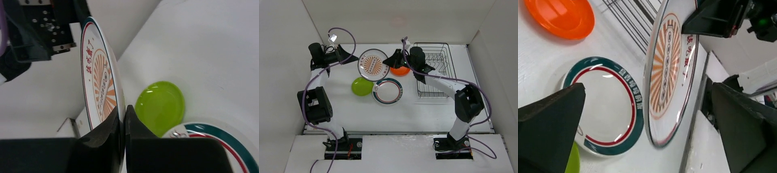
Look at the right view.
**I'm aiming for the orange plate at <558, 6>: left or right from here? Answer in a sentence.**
From the hand's current position, the orange plate at <558, 6> is to the left.

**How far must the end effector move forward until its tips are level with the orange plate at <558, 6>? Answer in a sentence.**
The orange plate at <558, 6> lies ahead of the gripper tips, along the gripper axis, by 29.2 cm.

